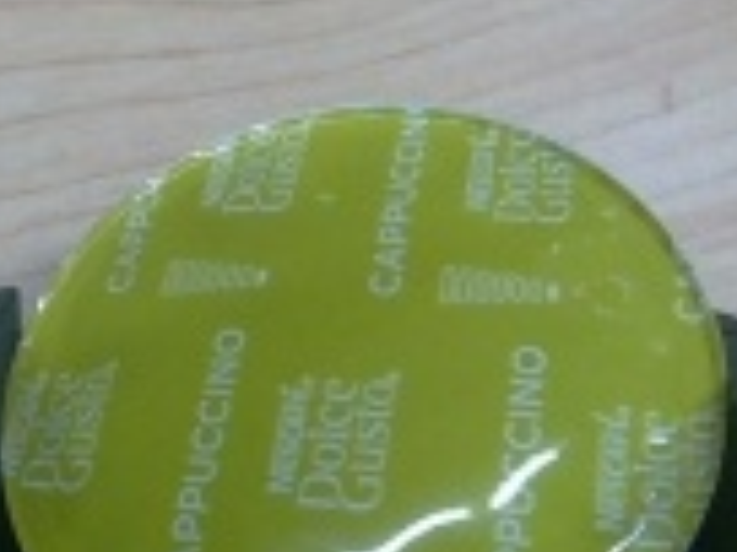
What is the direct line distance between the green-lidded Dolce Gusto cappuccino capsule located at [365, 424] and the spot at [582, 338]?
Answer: approximately 1.7 centimetres
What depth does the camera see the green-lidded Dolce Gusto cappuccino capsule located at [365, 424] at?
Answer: approximately 8.3 centimetres
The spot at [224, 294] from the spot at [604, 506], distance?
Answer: approximately 3.1 centimetres
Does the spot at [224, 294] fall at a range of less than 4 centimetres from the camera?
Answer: no
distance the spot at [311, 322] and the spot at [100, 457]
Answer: approximately 1.8 centimetres
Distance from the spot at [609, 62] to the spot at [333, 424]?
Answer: approximately 8.9 centimetres
